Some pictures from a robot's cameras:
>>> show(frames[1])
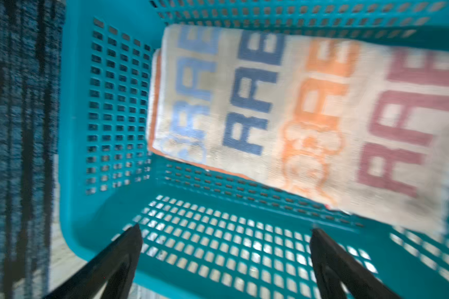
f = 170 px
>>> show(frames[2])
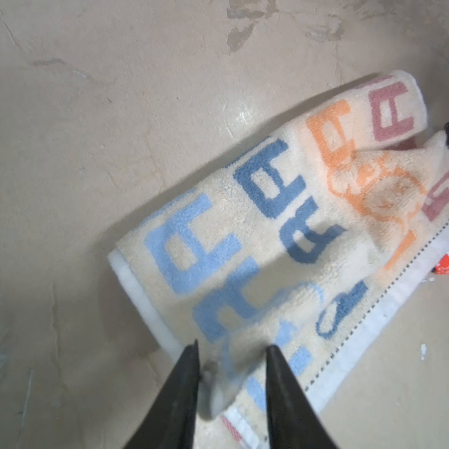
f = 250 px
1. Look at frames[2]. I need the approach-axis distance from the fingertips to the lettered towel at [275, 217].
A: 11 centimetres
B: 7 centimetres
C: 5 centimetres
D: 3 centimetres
B
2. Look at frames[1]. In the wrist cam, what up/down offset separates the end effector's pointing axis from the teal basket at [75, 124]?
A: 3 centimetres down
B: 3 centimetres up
B
